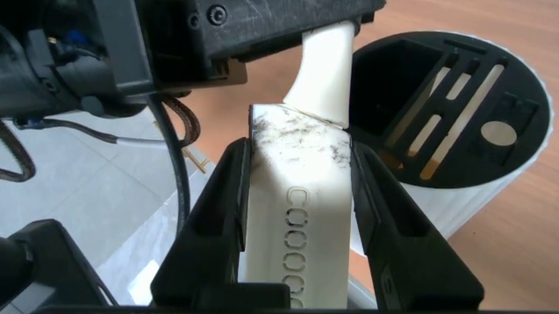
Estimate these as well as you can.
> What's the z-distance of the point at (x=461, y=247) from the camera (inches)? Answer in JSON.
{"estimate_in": 12.8}
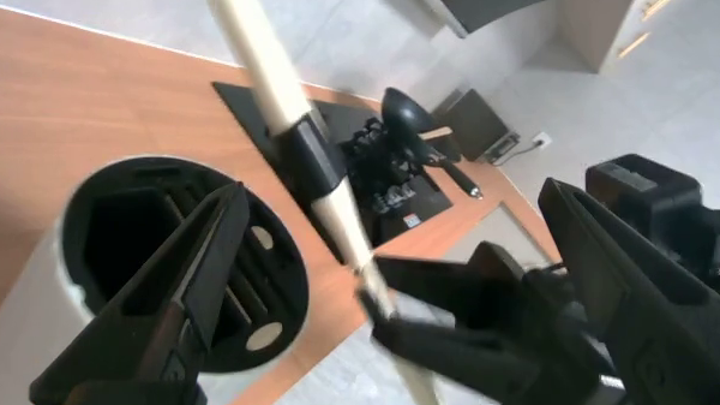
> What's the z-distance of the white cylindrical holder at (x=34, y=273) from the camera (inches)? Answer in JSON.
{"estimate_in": 6.0}
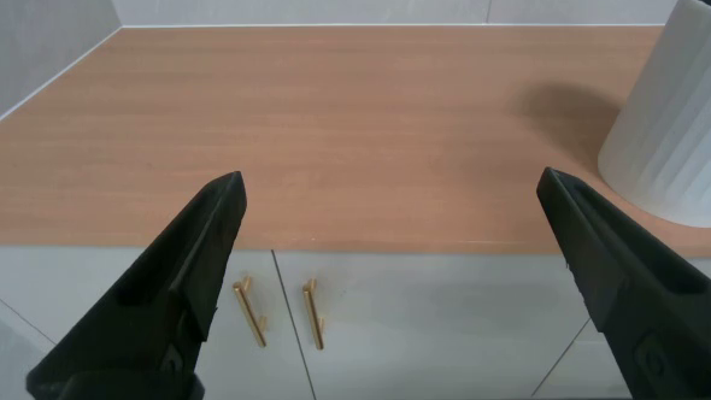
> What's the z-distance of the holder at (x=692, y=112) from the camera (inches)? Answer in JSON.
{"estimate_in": 13.1}
